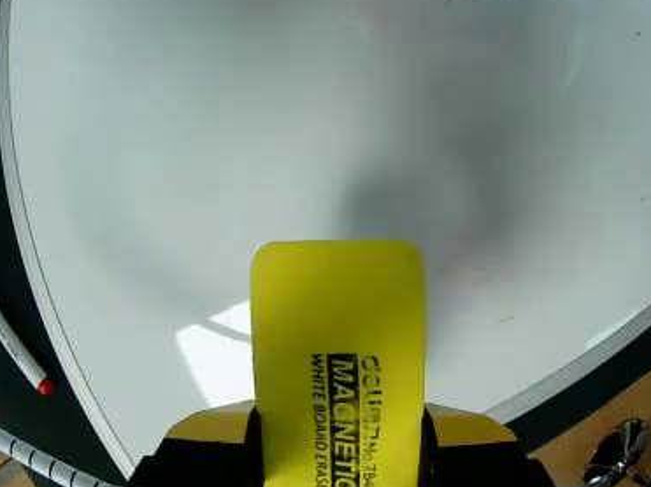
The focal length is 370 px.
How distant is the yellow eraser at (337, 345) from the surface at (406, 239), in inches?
Roughly 4.7 inches.
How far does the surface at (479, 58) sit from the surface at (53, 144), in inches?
Roughly 11.5 inches.
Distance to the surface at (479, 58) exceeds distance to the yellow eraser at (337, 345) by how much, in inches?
Roughly 4.1 inches.
